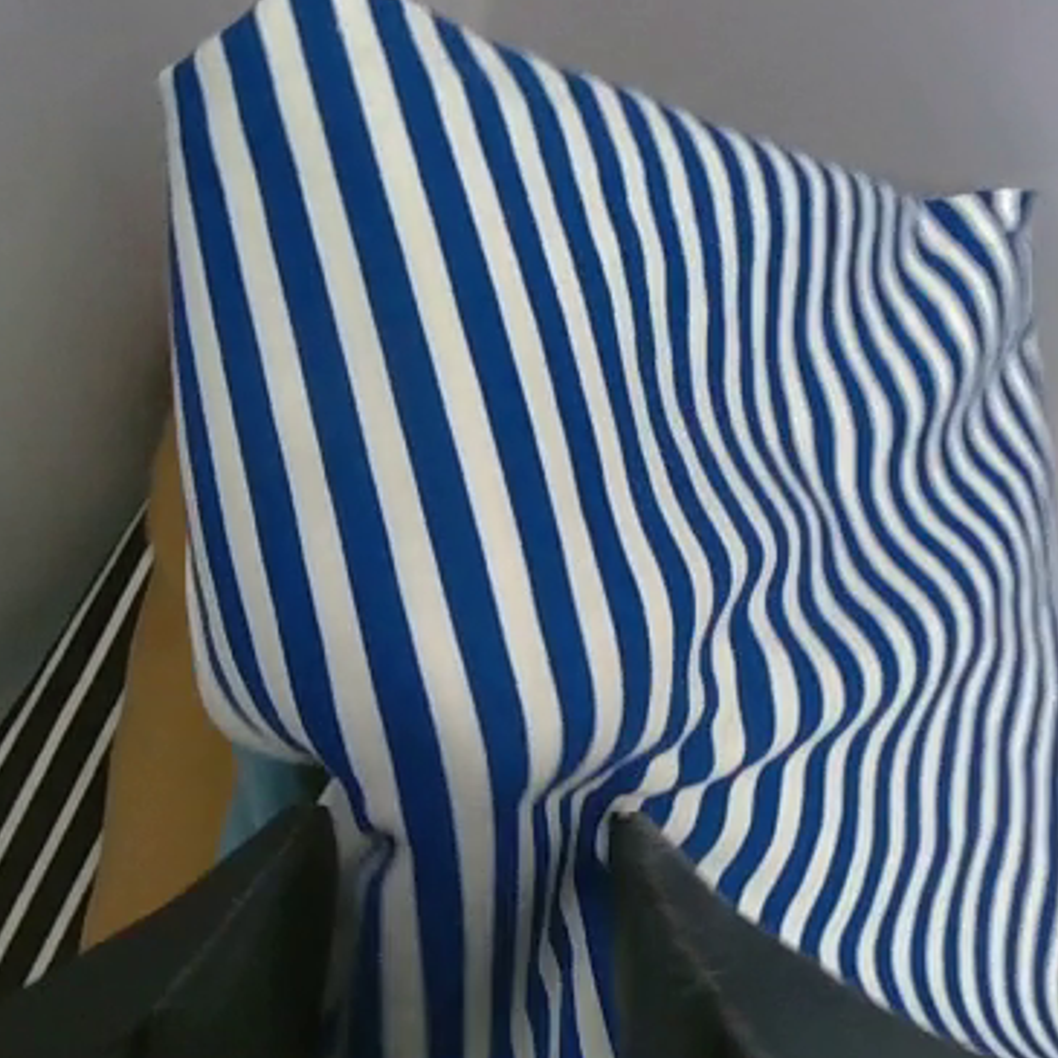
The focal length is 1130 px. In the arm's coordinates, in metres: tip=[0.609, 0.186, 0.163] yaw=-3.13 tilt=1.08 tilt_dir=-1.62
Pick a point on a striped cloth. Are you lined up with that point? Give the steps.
Striped cloth: at (615, 462)
Going straight down, the gripper lands at: (466, 833)
Gap right in the image ≈ 0.017 m
Gap up in the image ≈ 0.045 m
Image right, in the arm's axes = (cos(yaw), sin(yaw)) = (cos(-3.13), sin(-3.13)) = (-1.000, -0.012)
Image up, in the arm's axes = (-sin(yaw), cos(yaw)) = (0.012, -1.000)
Move = gap right × image right + gap up × image up = 0.017 × (-1.000, -0.012) + 0.045 × (0.012, -1.000) = (-0.016, -0.045) m
Target = tip + move = (0.609, 0.186) + (-0.016, -0.045) = (0.593, 0.141) m
Length of the move = √((-0.016)² + (-0.045)²) = 0.048 m
Lined up (within 0.02 m)? 0.048 ≥ 0.02, so no
